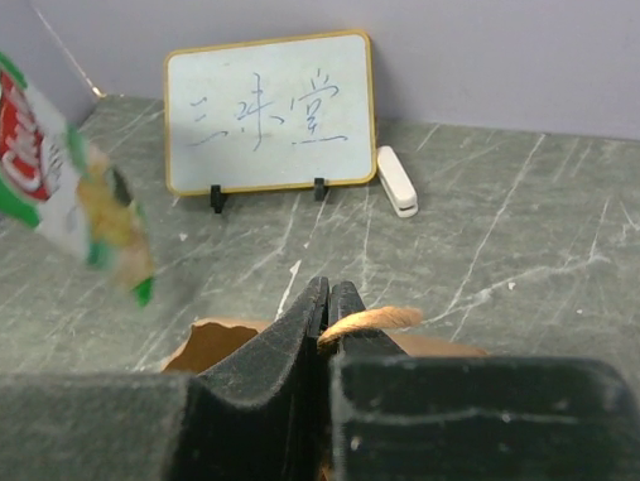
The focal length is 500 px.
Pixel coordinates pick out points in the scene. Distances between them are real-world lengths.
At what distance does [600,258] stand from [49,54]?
3.012 feet

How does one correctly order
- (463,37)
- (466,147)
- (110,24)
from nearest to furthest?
1. (463,37)
2. (466,147)
3. (110,24)

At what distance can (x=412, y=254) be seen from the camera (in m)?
0.611

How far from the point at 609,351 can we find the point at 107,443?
56.4 cm

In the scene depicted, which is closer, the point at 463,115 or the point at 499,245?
the point at 499,245

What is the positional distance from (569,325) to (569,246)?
4.03 inches

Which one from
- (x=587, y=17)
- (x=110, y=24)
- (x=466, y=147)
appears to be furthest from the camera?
(x=110, y=24)

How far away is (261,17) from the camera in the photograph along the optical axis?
701 mm

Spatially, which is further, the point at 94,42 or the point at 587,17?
the point at 94,42

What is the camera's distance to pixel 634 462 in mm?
36

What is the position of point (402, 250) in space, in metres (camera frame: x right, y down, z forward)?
(0.103, 0.012, 0.618)

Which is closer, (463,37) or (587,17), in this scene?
(587,17)

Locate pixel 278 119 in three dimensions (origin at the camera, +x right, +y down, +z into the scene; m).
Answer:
(-0.057, -0.168, 0.689)

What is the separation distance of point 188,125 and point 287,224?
20.4 centimetres

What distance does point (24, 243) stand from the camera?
76.5 cm

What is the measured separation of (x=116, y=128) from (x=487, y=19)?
0.637 m

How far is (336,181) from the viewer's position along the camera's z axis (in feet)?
2.200

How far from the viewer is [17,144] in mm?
442

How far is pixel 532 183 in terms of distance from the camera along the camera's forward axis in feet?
2.081

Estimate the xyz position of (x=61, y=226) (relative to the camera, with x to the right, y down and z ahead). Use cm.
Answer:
(-23.9, -1.3, 47.3)

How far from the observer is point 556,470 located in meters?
0.037

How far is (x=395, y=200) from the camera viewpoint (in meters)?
0.628

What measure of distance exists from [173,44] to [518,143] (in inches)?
21.94
